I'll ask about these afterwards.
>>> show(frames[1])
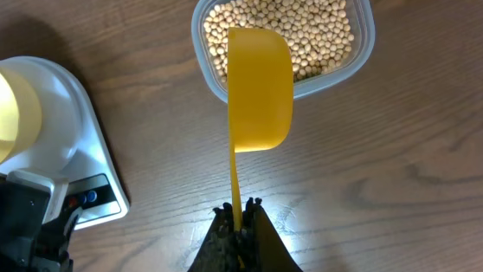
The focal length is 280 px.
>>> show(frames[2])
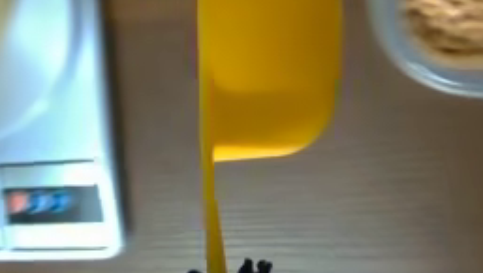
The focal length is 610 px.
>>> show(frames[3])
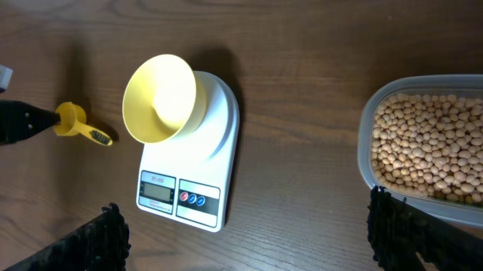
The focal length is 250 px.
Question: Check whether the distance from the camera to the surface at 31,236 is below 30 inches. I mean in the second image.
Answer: yes

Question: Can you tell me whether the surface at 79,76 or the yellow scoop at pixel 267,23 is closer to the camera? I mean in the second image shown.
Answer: The yellow scoop at pixel 267,23 is in front.

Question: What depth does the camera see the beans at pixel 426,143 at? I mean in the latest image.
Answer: Maybe 8.7 inches.

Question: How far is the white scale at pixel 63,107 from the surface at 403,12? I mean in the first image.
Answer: Estimated: 15.5 inches.

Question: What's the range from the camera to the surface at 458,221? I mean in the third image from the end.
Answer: 13.6 inches from the camera.

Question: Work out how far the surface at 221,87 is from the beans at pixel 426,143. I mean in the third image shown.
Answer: Approximately 9.3 inches.

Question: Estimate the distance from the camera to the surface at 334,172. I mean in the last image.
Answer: I'd estimate 11.6 inches.

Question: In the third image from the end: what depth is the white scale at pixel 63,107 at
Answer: 12.1 inches from the camera.

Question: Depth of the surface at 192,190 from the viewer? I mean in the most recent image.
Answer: About 13.5 inches from the camera.

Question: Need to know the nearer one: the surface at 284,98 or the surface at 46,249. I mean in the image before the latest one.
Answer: The surface at 284,98 is closer.

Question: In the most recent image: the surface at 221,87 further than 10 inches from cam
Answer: yes

